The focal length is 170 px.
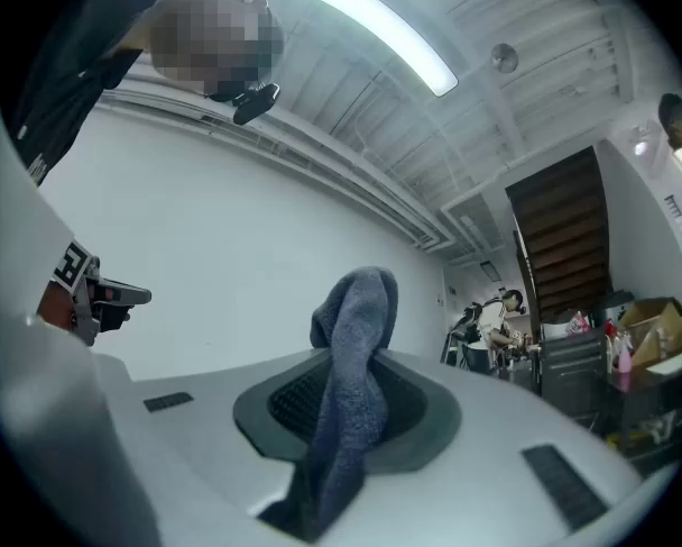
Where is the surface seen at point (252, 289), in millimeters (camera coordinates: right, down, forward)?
(-560, 103, 1011)

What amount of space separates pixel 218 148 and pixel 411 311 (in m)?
2.500

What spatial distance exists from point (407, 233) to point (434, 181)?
0.685m

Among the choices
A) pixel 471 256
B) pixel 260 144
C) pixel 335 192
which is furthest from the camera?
pixel 471 256

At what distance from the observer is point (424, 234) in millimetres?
2107

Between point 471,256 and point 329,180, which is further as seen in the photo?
point 471,256

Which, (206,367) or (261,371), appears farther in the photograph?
(206,367)

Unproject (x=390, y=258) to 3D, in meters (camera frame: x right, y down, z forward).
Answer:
(0.569, -0.165, 1.865)

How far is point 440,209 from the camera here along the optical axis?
5.725 ft

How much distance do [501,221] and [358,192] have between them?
6.374ft

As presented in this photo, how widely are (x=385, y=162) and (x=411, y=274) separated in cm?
134.2

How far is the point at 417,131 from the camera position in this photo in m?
1.132

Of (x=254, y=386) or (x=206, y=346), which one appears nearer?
(x=254, y=386)

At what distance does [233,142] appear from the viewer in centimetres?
104.3

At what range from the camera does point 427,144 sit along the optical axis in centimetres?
121.1

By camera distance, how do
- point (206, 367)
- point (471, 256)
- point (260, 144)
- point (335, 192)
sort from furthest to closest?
point (471, 256) > point (335, 192) > point (260, 144) > point (206, 367)

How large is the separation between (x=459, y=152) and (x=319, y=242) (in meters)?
1.442

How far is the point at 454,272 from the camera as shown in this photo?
9.640 ft

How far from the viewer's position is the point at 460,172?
1.375m

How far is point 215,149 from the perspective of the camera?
1035 mm

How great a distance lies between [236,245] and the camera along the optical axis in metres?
1.014

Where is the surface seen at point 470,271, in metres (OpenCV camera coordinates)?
(2.740, -0.023, 3.024)

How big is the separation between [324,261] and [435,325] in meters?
1.774
